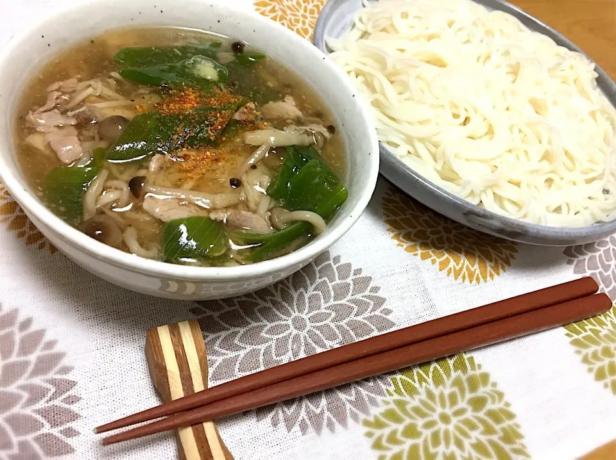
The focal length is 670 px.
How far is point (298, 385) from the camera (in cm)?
25.8
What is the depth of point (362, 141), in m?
0.287
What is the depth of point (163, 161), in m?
0.276
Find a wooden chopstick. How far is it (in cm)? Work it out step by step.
Position in the image: (383, 362)
Edge pixels: (106, 439), (610, 301)
Apparent span = sqrt((610 - 106)^2 + (439 - 301)^2) = 523 px
Real span ≈ 21.5 cm
Depth = focal length * real span / apparent span = 670 * 21.5 / 523 = 27.5 cm
